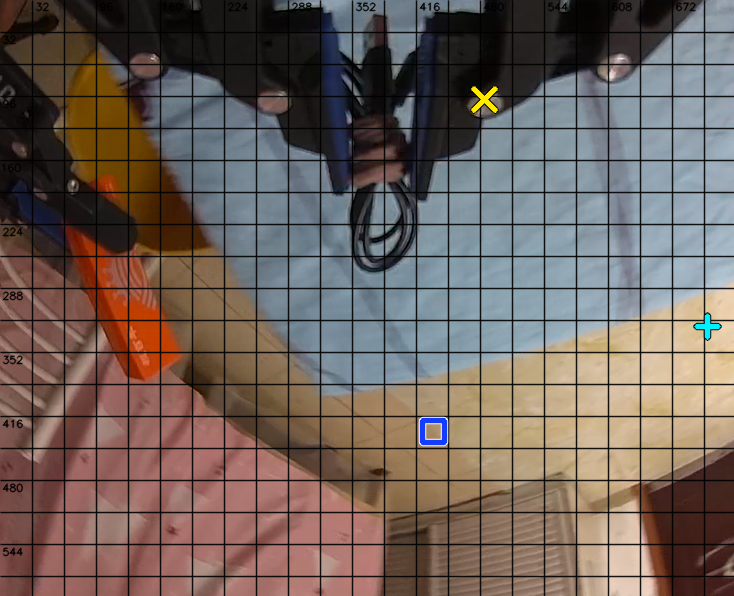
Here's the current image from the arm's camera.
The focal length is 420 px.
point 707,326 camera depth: 1180 mm
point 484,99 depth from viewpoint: 73 mm
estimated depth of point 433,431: 1643 mm
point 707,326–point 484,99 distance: 1668 mm
